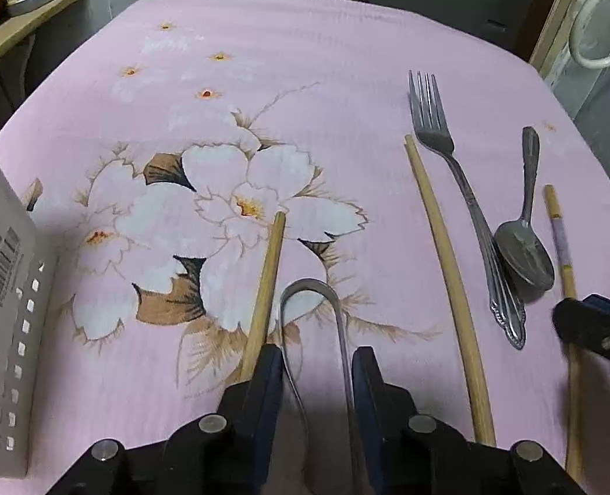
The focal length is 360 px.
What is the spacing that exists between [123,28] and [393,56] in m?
0.235

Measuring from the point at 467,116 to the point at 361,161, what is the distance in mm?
107

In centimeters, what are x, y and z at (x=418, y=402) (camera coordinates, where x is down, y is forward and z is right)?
(5.6, 11.7, 4.1)

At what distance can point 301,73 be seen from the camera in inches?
8.77

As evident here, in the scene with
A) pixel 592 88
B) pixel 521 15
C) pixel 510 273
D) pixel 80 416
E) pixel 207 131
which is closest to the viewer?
pixel 80 416

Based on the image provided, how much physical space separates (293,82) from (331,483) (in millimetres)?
219

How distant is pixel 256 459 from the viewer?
70 mm

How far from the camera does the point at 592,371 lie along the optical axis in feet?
0.405

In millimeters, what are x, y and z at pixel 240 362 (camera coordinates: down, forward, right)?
(41, 122, -23)

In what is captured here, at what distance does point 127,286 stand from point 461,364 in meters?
0.138

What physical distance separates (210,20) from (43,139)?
17.0 cm

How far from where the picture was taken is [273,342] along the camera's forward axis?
12.7 centimetres

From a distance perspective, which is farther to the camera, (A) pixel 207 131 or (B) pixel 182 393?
(A) pixel 207 131

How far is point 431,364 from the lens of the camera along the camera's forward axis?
0.412ft

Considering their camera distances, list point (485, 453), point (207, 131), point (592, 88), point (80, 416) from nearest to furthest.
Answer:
point (485, 453)
point (80, 416)
point (207, 131)
point (592, 88)

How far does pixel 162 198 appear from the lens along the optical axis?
0.160 metres

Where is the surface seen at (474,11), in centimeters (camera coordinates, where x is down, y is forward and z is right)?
(-68.2, 77.2, 47.2)

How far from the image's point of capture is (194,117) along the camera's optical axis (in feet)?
0.629

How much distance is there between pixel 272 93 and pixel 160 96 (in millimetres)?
72

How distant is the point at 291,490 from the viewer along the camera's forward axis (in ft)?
0.321

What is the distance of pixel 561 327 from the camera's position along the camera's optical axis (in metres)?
0.132

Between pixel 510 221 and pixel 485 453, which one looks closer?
pixel 485 453
